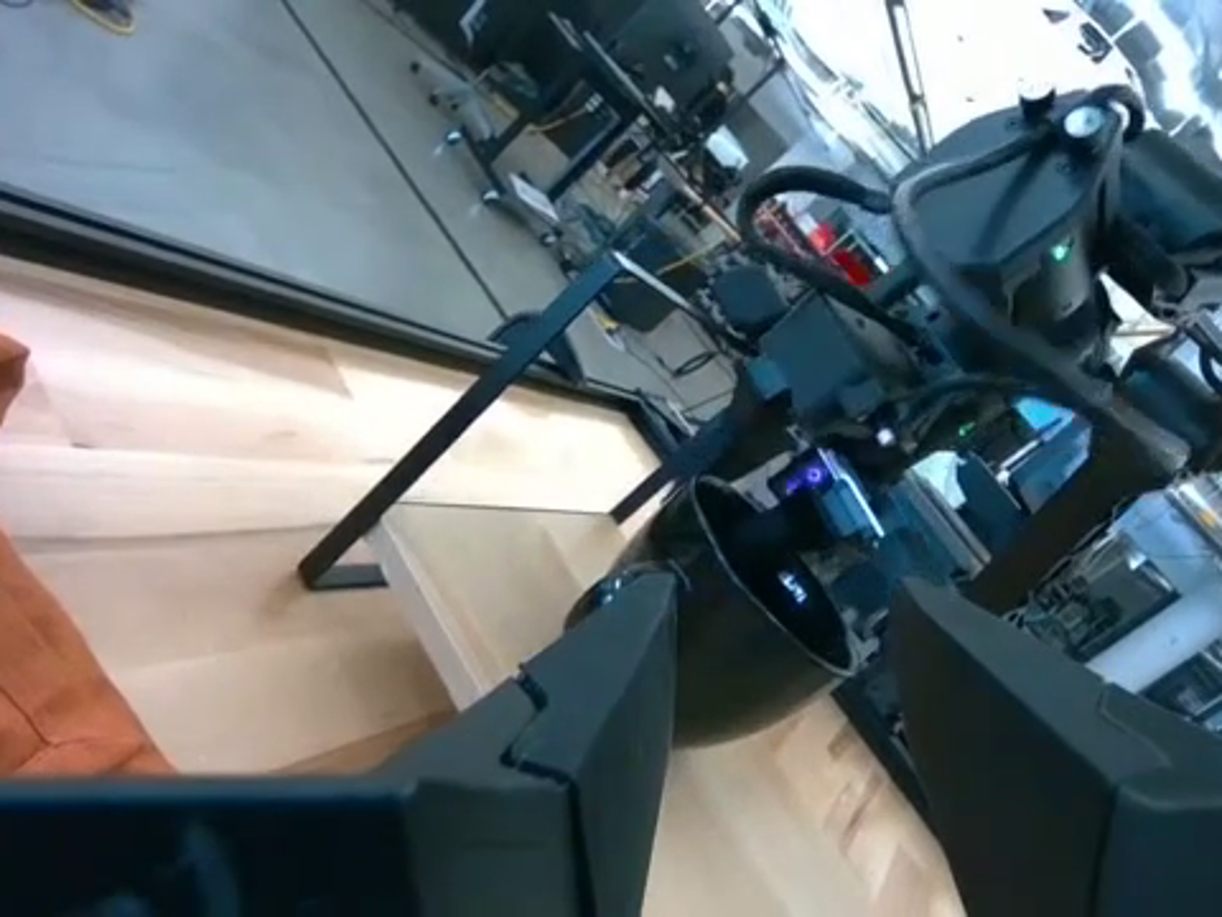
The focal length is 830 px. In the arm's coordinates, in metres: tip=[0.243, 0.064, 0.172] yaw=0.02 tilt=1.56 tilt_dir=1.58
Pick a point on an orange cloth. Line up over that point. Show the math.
Orange cloth: pixel (6, 701)
Spot straight below the gripper: below the picture
Offset right in the picture ≈ -0.075 m
Offset up in the picture ≈ 0.064 m
Picture right, in the arm's axes = (cos(yaw), sin(yaw)) = (cos(0.02), sin(0.02)) = (1.000, 0.020)
Picture up, in the arm's axes = (-sin(yaw), cos(yaw)) = (-0.020, 1.000)
Move = offset right × picture right + offset up × picture up = -0.075 × (1.000, 0.020) + 0.064 × (-0.020, 1.000) = (-0.076, 0.062) m
Goal = tip + move = (0.243, 0.064) + (-0.076, 0.062) = (0.167, 0.126) m
Length of the move = √((-0.076)² + 0.062²) = 0.098 m
Lined up before moving (within 0.02 m)? 0.098 ≥ 0.02, so no
